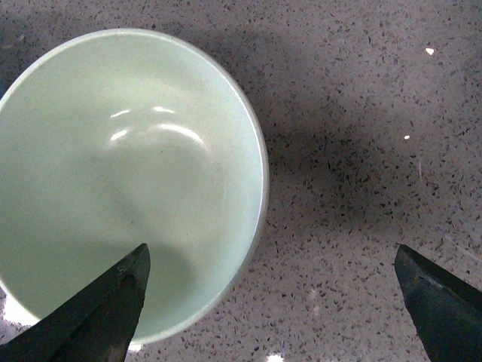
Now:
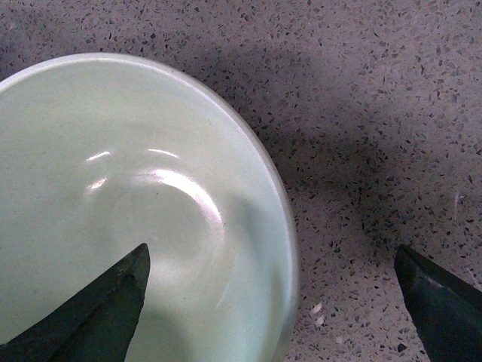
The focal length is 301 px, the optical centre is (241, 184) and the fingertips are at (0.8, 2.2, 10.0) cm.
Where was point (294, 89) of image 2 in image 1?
[268, 61]
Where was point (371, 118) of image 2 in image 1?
[331, 80]
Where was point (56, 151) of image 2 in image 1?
[81, 114]
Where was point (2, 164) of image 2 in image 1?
[38, 128]
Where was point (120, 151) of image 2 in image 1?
[133, 111]
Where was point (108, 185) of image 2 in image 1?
[122, 141]
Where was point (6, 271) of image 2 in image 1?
[41, 215]
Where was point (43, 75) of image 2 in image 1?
[73, 48]
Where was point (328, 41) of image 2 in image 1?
[294, 22]
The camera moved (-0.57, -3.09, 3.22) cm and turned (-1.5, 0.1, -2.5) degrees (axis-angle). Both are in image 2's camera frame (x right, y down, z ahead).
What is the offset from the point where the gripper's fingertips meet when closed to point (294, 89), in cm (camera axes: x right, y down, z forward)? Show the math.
Same point in image 1: (268, 61)
Lens distortion: small
Corrected for the turn = (268, 61) rotated by (1.5, -0.1, 2.5) degrees = (273, 53)
Shift in y = 53 − 89 = -36 px
Pixels from centre = 53 − 184 = -131 px
Depth = (focal length × move down − pixels from centre × move ahead) / shift = (301 × (-3.09) − (-131) × 3.22) / (-36) = (-930.09 − (-421.82)) / (-36) = -508.27 / (-36) = 14.1 cm
Right of the camera = (x − centre x) × depth / focal length = (294 − 241) × 14.1 / 301 = 2.5 cm
Down from the camera = (y − centre y) × depth / focal length = (89 − 184) × 14.1 / 301 = -4.5 cm
From the fingertips = (right, down, depth) − fingertips = (2.5, -4.5, 14.1) − (0.8, 2.2, 10.0) = (1.7, -6.7, 4.1) cm
Is that point where the fingertips would close? no
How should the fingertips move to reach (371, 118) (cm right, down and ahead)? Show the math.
Same point in image 1: (331, 80)
Lens distortion: small
Corrected for the turn = (331, 80) rotated by (1.5, -0.1, 2.5) degrees = (336, 75)
Shift in y = 75 − 118 = -43 px
Pixels from centre = 75 − 184 = -109 px
Depth = (focal length × move down − pixels from centre × move ahead) / shift = (301 × (-3.09) − (-109) × 3.22) / (-43) = (-930.09 − (-350.98)) / (-43) = -579.11 / (-43) = 13.5 cm
Right of the camera = (x − centre x) × depth / focal length = (371 − 241) × 13.5 / 301 = 5.8 cm
Down from the camera = (y − centre y) × depth / focal length = (118 − 184) × 13.5 / 301 = -3.0 cm
From the fingertips = (right, down, depth) − fingertips = (5.8, -3.0, 13.5) − (0.8, 2.2, 10.0) = (5.0, -5.2, 3.5) cm
Is that point where the fingertips would close? no
